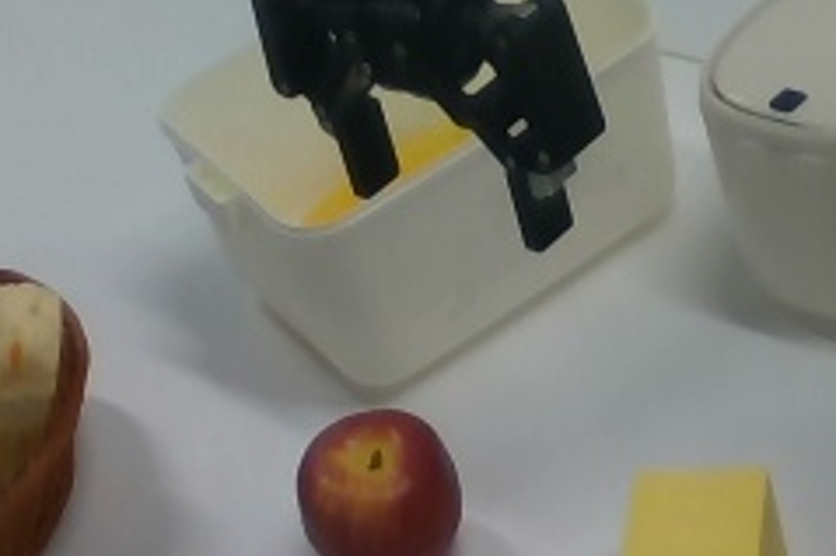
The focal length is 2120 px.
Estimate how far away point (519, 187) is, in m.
0.773
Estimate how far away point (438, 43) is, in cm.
75.9
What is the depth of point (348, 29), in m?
0.777
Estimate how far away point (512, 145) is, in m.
0.761
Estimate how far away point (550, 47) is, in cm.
74.1
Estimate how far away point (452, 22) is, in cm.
74.9
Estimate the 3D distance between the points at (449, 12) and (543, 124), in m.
0.052
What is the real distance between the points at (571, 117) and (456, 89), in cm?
4.3
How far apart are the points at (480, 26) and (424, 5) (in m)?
0.022
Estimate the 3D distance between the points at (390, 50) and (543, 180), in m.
0.073
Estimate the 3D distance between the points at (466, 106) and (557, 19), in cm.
4.8
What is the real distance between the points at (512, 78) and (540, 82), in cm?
1.0
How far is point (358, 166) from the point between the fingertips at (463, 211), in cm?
4.8
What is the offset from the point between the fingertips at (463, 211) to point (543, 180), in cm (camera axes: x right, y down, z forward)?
3.1, -1.7, -5.5
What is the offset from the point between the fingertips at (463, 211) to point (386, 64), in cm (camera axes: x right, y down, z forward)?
-2.7, -5.8, -3.7
